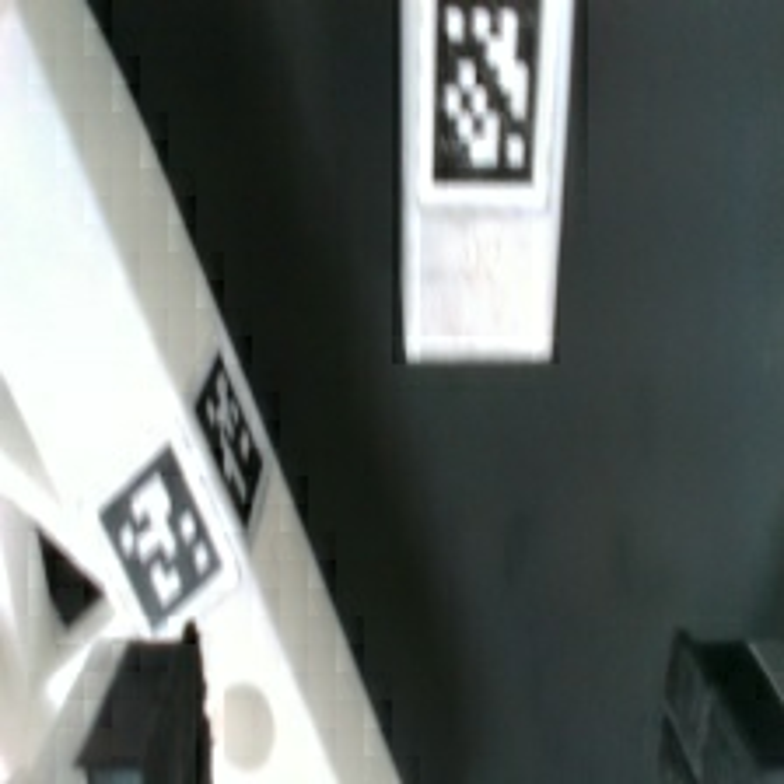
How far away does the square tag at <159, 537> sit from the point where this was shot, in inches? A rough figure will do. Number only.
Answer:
5
